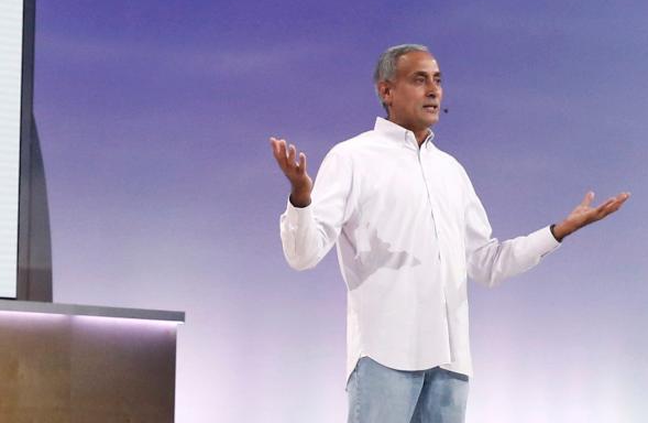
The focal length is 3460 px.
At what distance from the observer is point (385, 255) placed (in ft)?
23.1

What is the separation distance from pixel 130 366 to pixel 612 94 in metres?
8.38

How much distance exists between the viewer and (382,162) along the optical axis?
717 cm

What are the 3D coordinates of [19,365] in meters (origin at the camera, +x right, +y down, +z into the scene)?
(-0.97, 0.49, 10.96)

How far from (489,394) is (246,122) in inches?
78.7

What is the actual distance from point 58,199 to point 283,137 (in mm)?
1585

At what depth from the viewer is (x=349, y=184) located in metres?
7.05

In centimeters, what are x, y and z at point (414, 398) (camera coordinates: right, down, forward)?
(18, 37, 695)

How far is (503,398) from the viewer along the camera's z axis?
18.3 m

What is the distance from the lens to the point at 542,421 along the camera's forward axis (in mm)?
18547

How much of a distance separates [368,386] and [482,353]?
11.5 m

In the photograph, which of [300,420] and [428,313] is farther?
[300,420]

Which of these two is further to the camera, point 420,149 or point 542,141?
point 542,141

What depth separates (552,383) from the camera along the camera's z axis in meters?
18.6

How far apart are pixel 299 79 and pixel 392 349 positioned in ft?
36.4

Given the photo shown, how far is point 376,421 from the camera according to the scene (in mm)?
6826

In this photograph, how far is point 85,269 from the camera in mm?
16705

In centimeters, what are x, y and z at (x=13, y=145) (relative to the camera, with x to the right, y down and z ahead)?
(-97, -21, 1082)

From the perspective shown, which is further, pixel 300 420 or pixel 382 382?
pixel 300 420

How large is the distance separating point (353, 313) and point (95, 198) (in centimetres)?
978

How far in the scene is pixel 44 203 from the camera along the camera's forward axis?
1100 centimetres
